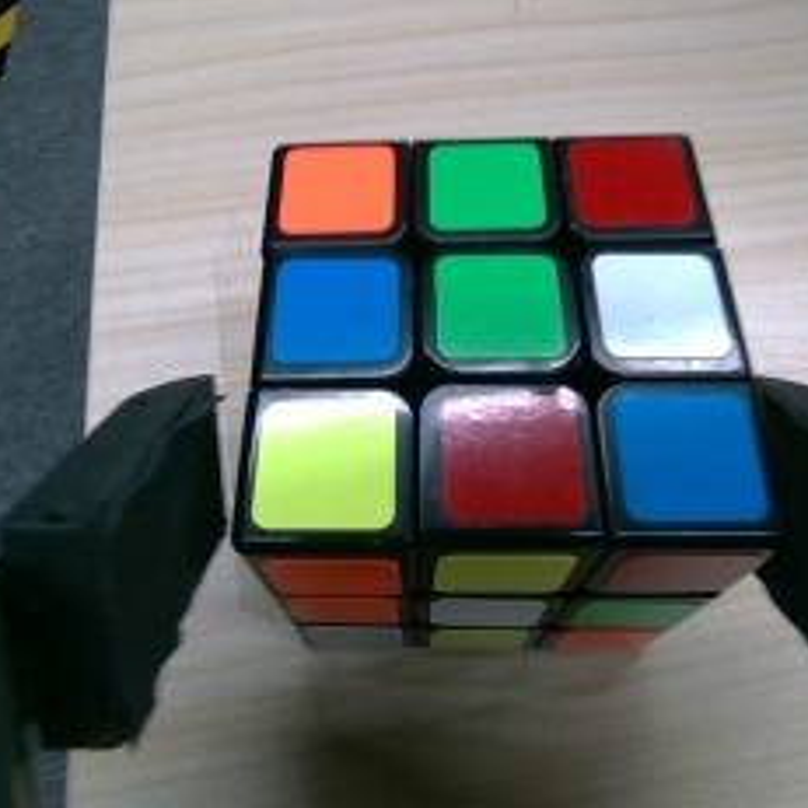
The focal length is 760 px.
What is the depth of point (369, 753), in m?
0.115
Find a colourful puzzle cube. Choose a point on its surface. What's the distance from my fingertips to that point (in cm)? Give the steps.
Where the fingertips would meet: at (481, 439), depth: about 11.4 cm
Colourful puzzle cube: at (505, 487), depth: about 7.8 cm
Ahead = object depth - fingertip depth = 7.8 - 11.4 = -3.6 cm
Right of the fingertips: about -0.1 cm
Down from the fingertips: about 0.3 cm
Straight-line distance = sqrt(ahead^2 + right^2 + down^2) = sqrt((-3.6)^2 + (-0.1)^2 + 0.3^2) = 3.6 cm
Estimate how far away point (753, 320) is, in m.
0.153
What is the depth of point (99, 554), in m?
0.063
